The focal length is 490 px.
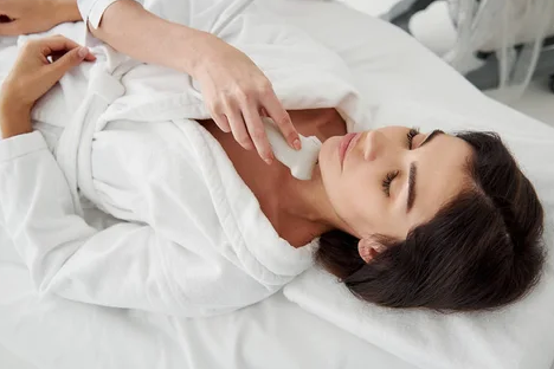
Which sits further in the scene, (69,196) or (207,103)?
(69,196)

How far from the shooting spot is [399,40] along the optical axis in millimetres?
1140

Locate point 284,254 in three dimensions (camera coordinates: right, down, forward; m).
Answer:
(0.01, 0.11, 0.75)

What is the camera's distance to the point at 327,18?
3.74ft

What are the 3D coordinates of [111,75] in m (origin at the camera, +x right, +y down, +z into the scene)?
(-0.31, -0.21, 0.94)

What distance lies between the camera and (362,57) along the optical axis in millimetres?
1102

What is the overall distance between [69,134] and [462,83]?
0.81m

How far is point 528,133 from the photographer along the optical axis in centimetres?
91

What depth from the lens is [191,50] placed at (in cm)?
82

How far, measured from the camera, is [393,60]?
3.63 feet

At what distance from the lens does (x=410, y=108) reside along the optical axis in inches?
37.7

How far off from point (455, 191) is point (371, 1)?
1.24 metres

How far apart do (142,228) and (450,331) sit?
1.73 ft

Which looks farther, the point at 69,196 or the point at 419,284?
the point at 69,196

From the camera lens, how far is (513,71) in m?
1.33

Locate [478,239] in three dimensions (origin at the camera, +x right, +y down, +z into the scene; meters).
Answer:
(0.28, 0.08, 0.68)

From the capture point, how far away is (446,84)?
1.06m

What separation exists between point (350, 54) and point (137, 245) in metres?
0.63

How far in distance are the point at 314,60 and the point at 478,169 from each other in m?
0.40

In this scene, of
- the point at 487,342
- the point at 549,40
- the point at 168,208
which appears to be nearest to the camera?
the point at 487,342

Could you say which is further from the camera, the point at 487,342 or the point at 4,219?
the point at 4,219

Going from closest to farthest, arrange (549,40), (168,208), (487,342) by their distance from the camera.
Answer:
(487,342) → (168,208) → (549,40)

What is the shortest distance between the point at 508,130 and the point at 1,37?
1.07 metres
